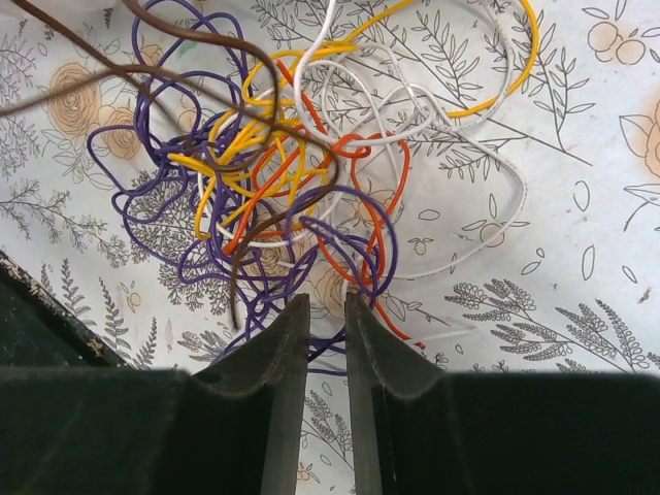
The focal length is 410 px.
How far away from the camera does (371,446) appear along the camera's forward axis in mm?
68

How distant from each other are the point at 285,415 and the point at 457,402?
0.057 meters

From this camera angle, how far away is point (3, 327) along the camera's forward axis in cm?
27.5

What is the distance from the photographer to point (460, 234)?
6.37 inches

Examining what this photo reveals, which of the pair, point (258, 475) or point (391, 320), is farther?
point (391, 320)

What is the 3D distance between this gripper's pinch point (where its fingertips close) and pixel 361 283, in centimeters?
3.0

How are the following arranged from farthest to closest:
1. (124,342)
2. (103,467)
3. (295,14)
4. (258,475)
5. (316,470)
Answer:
(124,342) > (316,470) > (295,14) > (258,475) > (103,467)

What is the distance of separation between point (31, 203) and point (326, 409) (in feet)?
0.706

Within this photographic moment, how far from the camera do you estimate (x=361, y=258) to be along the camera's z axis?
0.176m

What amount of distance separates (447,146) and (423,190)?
19 millimetres

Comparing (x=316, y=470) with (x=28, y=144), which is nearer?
(x=316, y=470)

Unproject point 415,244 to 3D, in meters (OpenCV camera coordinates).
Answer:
(0.035, -0.003, 0.169)

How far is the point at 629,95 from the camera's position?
0.138 m

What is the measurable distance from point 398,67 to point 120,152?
0.152 m

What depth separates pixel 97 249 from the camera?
23.0 centimetres

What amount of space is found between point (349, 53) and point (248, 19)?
0.052m

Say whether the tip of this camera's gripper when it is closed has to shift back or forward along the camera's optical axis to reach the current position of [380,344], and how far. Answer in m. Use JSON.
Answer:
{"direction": "back", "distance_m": 0.054}

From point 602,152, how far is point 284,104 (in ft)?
0.413

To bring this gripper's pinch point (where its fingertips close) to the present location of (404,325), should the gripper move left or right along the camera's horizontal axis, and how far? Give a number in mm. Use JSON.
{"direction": "right", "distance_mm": 33}

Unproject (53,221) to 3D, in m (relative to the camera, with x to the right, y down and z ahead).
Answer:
(-0.166, -0.018, 0.240)

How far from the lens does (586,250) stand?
14.7 centimetres

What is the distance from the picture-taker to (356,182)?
173 mm

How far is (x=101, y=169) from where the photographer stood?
22.2 centimetres

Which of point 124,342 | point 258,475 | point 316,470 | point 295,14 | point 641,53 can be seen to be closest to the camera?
point 258,475

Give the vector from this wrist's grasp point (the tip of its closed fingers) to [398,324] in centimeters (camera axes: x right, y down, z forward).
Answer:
(3.1, 1.2, 2.6)

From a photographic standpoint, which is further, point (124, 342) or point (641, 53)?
point (124, 342)

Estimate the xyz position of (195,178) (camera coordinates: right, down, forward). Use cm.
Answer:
(-6.7, -3.6, 20.1)
